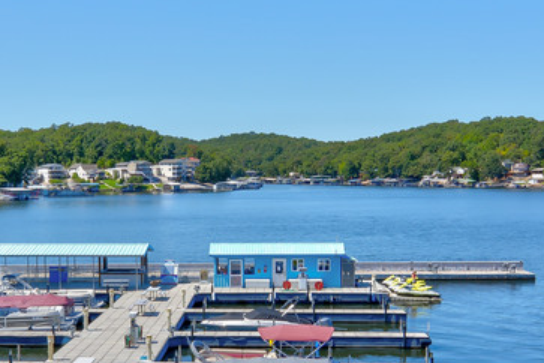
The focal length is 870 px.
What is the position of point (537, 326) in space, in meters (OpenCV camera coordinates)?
(13.10, 7.22, 43.60)

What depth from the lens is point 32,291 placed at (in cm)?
4427

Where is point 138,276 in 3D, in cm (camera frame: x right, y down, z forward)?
(-752, 538, 4834)

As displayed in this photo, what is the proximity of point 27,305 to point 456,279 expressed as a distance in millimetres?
30231

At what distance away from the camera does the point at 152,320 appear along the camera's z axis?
39106 millimetres

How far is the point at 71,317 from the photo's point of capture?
40.3 meters

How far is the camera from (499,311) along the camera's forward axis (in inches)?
1878

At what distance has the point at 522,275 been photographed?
59363 mm

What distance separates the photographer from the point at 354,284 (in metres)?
49.5

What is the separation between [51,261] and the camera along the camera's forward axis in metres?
57.5

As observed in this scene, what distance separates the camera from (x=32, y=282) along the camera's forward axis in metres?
46.9

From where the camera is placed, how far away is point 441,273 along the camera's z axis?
5812 centimetres

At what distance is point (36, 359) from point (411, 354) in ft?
52.1

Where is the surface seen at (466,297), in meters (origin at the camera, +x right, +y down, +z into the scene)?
(11.52, 6.96, 52.12)

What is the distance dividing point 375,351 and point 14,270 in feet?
72.3

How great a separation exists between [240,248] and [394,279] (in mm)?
10691
